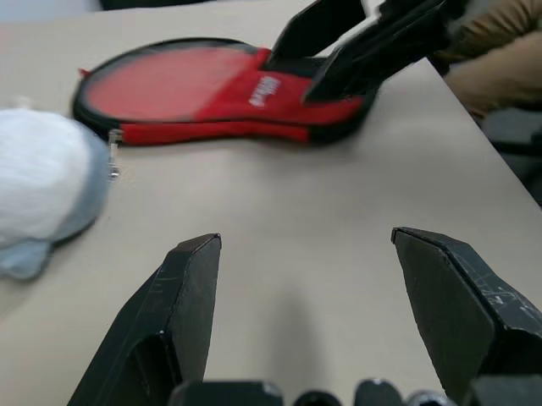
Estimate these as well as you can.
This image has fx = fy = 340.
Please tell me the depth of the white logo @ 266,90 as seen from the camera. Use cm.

approximately 24.3 cm

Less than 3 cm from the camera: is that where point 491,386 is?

no

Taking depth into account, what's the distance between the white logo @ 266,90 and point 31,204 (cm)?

approximately 16.3 cm

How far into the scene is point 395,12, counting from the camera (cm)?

approximately 15.7 cm

